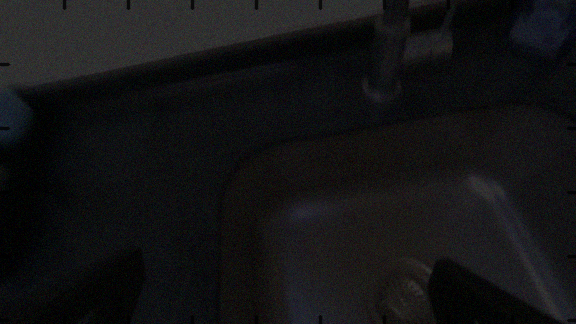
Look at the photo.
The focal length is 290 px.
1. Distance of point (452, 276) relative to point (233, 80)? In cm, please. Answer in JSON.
{"result_cm": 34}
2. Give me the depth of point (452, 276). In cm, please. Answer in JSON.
{"result_cm": 8}
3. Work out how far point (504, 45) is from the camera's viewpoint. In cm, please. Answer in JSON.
{"result_cm": 34}
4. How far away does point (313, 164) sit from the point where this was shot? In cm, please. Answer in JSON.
{"result_cm": 36}
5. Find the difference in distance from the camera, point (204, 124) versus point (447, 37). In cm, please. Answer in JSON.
{"result_cm": 6}
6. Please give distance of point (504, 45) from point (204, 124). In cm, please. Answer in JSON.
{"result_cm": 36}
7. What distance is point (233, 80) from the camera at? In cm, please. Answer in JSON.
{"result_cm": 37}
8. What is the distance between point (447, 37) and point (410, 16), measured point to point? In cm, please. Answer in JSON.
{"result_cm": 6}
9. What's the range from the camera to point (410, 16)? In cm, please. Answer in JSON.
{"result_cm": 32}
